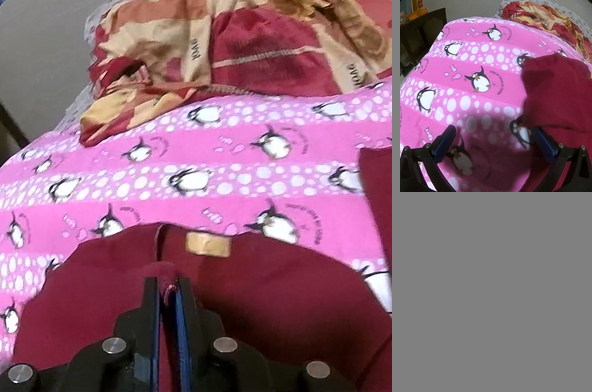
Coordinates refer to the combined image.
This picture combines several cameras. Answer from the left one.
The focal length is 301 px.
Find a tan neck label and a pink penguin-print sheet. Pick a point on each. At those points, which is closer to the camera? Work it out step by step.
Tan neck label: pixel (209, 244), depth ~ 27.5 cm
Pink penguin-print sheet: pixel (216, 184), depth ~ 34.4 cm
Depths: 27.5 < 34.4
Closer to the camera: tan neck label
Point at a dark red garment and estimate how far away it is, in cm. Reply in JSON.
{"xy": [264, 299], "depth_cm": 24.0}
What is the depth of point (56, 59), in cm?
132.1
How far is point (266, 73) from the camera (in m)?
0.59
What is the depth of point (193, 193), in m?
0.34
